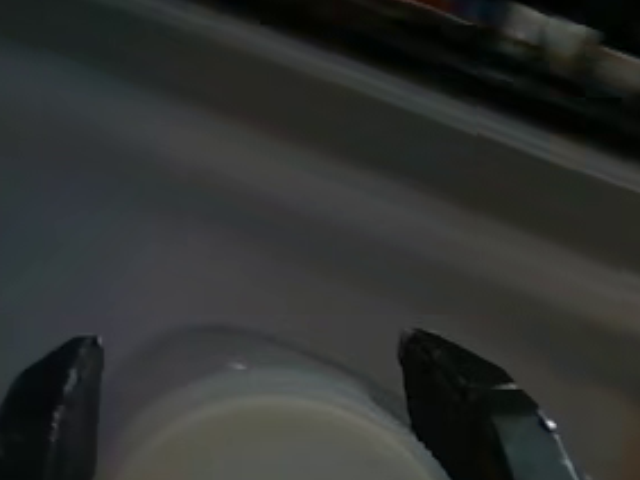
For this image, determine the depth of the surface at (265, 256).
I'd say 10.9 in.

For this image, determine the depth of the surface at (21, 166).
I'd say 10.5 in.

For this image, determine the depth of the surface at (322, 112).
I'd say 10.3 in.

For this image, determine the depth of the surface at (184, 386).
I'd say 3.1 in.

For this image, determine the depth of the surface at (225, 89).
I'd say 10.2 in.

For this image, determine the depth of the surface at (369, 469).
I'd say 3.0 in.

